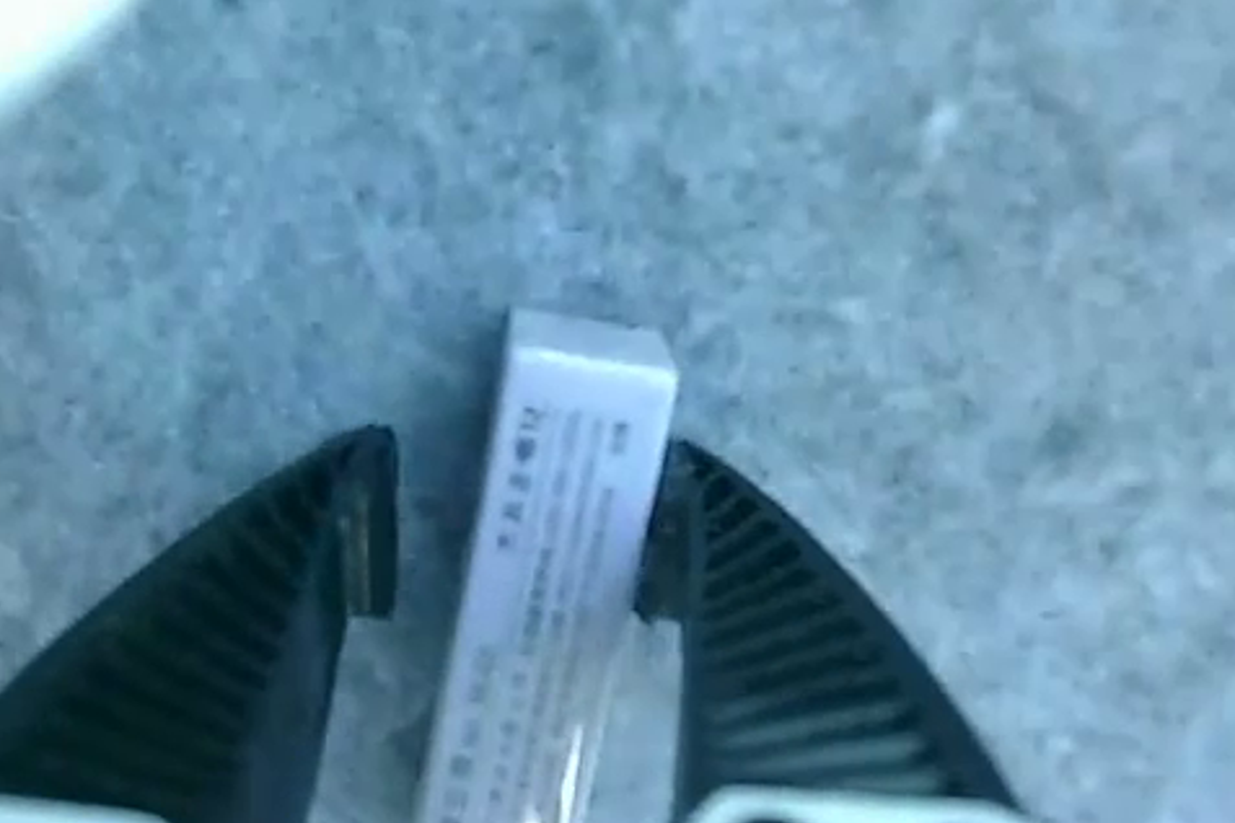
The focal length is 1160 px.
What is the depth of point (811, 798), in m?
0.08
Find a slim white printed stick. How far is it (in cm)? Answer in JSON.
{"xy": [568, 446], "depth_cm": 10.6}
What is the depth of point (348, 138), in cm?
11.6
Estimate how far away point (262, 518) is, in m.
0.10
